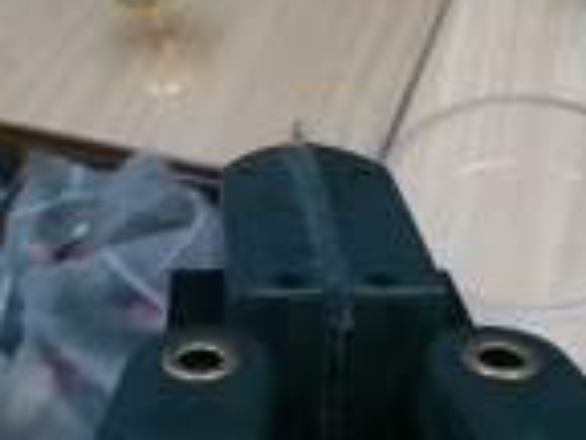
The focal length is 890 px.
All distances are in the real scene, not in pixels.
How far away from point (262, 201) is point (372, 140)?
0.259m

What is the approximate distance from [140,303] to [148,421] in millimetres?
168

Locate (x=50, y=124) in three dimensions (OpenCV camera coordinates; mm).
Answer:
(-108, -42, 389)

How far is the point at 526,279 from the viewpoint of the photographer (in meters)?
0.254

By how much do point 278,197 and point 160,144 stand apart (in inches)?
10.64

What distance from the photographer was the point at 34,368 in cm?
22.4

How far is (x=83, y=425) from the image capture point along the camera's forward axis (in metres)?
0.211

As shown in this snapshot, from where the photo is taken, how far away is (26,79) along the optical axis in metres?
0.410

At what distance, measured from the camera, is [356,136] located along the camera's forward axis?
368 millimetres

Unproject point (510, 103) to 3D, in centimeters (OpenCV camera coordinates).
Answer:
(5.6, -3.0, 23.5)

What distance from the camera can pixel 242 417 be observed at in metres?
0.070

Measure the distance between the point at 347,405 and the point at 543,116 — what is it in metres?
0.164

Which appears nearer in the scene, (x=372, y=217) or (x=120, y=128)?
(x=372, y=217)

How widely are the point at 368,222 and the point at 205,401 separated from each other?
38 mm

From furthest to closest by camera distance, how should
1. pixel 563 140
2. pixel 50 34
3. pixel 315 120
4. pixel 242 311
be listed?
pixel 50 34 → pixel 315 120 → pixel 563 140 → pixel 242 311

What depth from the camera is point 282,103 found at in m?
0.384

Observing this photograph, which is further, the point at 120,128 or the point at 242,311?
the point at 120,128

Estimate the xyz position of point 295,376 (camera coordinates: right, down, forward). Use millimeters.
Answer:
(0, 16, 88)

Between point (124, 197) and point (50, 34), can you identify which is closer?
point (124, 197)

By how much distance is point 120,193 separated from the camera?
0.818 feet

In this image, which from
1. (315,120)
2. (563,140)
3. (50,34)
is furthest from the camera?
(50,34)

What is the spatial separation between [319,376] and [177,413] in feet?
0.070

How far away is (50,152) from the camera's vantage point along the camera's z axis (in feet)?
0.940
